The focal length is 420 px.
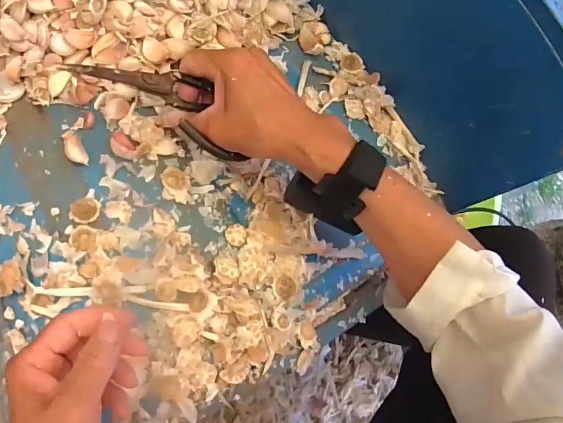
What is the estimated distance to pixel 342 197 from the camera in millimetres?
296

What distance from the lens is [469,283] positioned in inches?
10.03

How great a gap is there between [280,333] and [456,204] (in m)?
0.242

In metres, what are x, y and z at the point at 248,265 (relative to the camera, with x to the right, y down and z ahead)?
(-0.028, 0.045, 0.348)

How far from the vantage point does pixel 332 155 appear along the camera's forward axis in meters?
0.283

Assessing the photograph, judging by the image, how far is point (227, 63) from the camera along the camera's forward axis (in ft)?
0.948

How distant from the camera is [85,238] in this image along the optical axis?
310mm

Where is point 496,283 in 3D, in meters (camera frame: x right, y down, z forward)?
(0.150, 0.040, 0.253)

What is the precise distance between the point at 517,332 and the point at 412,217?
0.106 meters

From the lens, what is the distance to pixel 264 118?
287 millimetres

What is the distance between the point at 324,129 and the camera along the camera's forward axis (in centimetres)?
28.9

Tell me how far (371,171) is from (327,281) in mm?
137

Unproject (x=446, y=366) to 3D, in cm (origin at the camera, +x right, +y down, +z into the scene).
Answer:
(12.5, 10.1, 27.0)

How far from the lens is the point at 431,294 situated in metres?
0.261

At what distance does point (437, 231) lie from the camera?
277 mm
